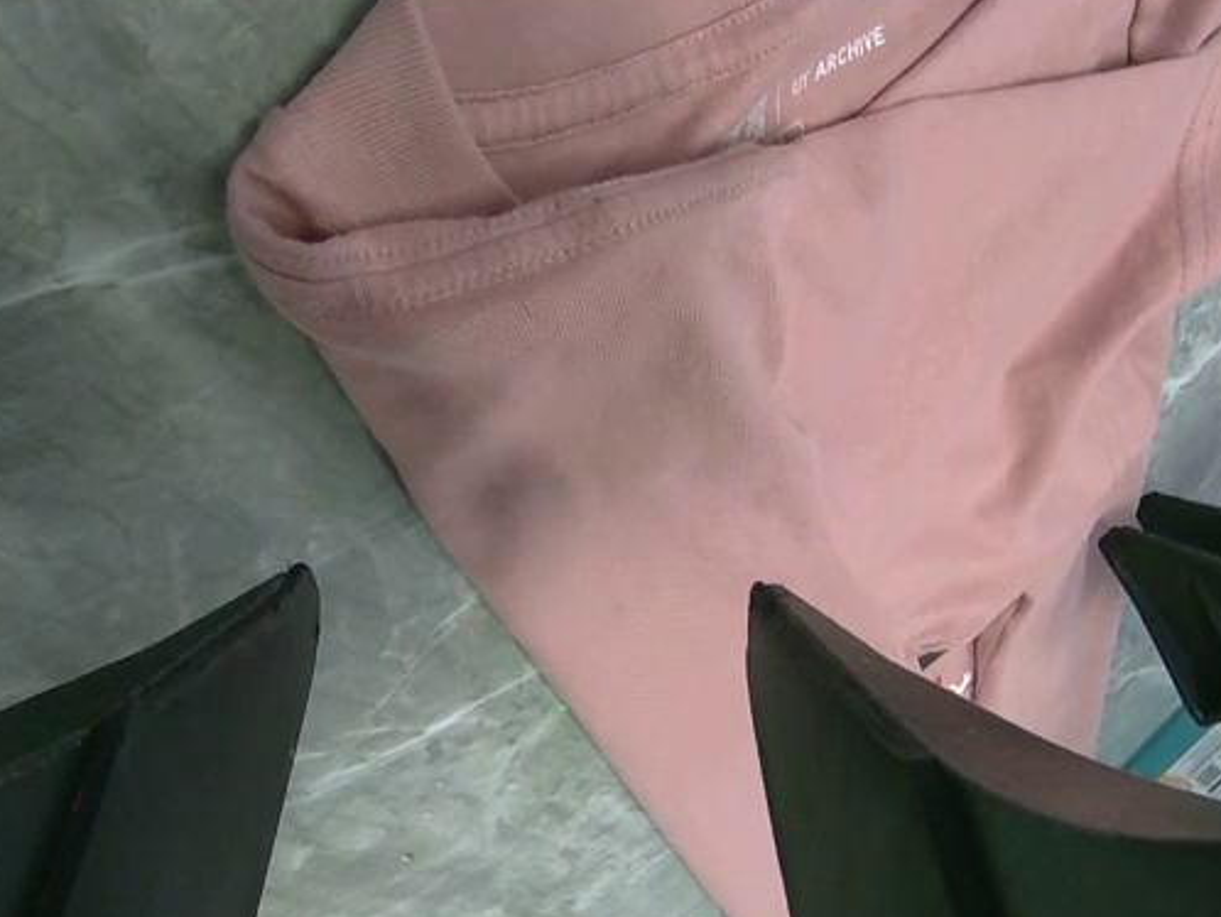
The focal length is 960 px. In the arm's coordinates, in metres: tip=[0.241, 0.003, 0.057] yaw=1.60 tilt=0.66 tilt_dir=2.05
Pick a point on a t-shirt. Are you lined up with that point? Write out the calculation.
T-shirt: pixel (731, 246)
Spot straight below the gripper: (408, 472)
Gap right in the image ≈ 0.060 m
Gap up in the image ≈ 0.036 m
Image right, in the arm's axes = (cos(yaw), sin(yaw)) = (cos(1.60), sin(1.60)) = (-0.029, 1.000)
Image up, in the arm's axes = (-sin(yaw), cos(yaw)) = (-1.000, -0.029)
Move = gap right × image right + gap up × image up = 0.060 × (-0.029, 1.000) + 0.036 × (-1.000, -0.029) = (-0.038, 0.059) m
New position = tip + move = (0.241, 0.003) + (-0.038, 0.059) = (0.203, 0.062) m
Distance to move = √((-0.038)² + 0.059²) = 0.070 m
Lined up (within 0.02 m)? 0.070 ≥ 0.02, so no
